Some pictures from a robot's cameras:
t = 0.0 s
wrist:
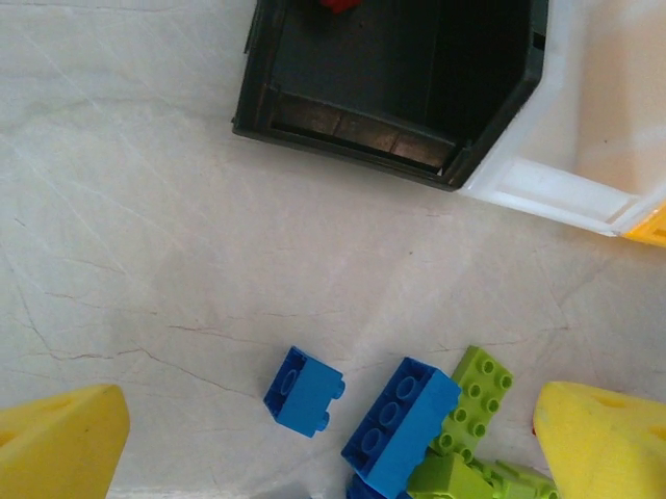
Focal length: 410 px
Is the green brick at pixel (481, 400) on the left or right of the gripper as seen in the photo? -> Measured against the claw, the green brick at pixel (481, 400) lies right.
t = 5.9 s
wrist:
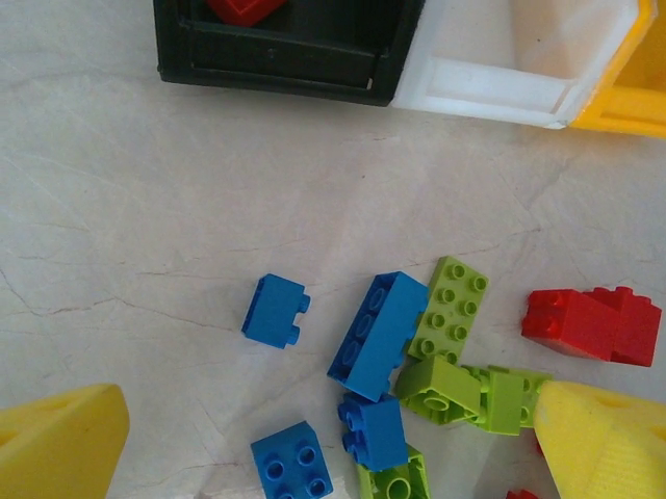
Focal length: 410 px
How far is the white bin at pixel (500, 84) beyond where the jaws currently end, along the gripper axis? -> Looking down the gripper's axis, the fingertips are behind the white bin at pixel (500, 84) by 18.1 cm.
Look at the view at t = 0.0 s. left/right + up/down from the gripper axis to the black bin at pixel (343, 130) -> For a straight-on approach to the black bin at pixel (343, 130), shift the end effector 0.7 cm to the right and 4.0 cm up.
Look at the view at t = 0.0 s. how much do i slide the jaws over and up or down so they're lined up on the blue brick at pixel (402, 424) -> The in-plane displacement between the gripper axis and the blue brick at pixel (402, 424) amounts to 3.6 cm to the right and 8.9 cm down.
